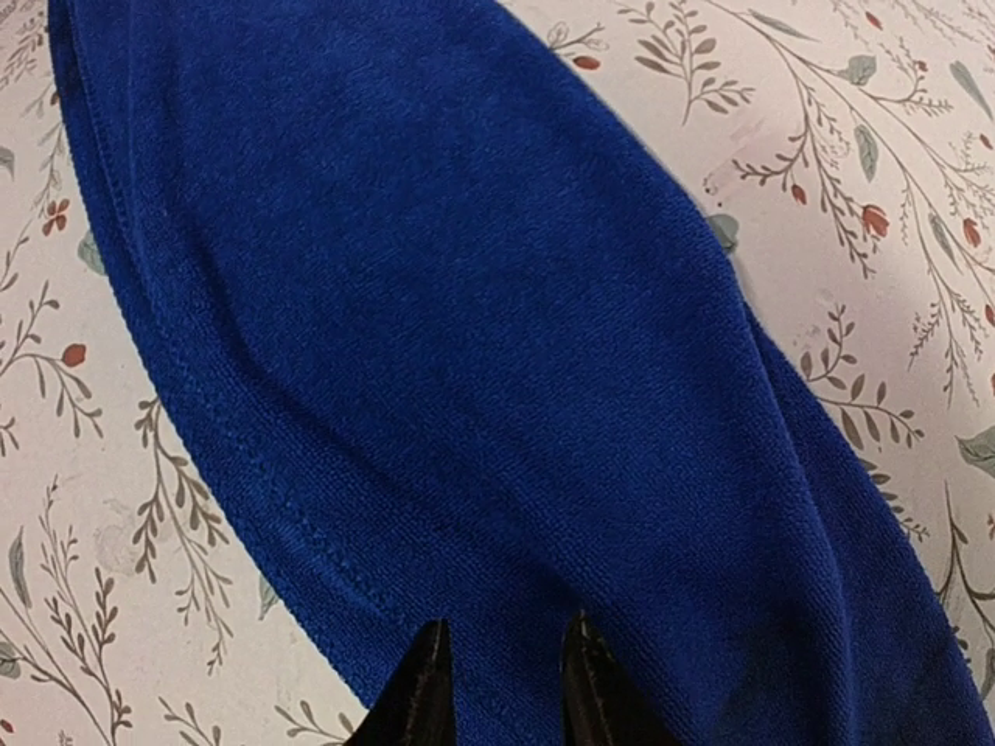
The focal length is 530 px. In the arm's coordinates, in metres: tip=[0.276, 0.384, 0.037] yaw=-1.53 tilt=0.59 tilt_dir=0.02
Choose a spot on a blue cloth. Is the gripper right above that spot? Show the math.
Blue cloth: pixel (471, 381)
Going straight down, the gripper lands at: (505, 606)
Gap right in the picture ≈ -0.007 m
Gap up in the picture ≈ 0.053 m
Picture right, in the arm's axes = (cos(yaw), sin(yaw)) = (cos(-1.53), sin(-1.53)) = (0.041, -0.999)
Picture up, in the arm's axes = (-sin(yaw), cos(yaw)) = (0.999, 0.041)
Move = gap right × picture right + gap up × picture up = -0.007 × (0.041, -0.999) + 0.053 × (0.999, 0.041) = (0.053, 0.009) m
New position = tip + move = (0.276, 0.384) + (0.053, 0.009) = (0.329, 0.393) m
Distance to move = √(0.053² + 0.009²) = 0.054 m
Lined up (within 0.02 m)? 0.054 ≥ 0.02, so no
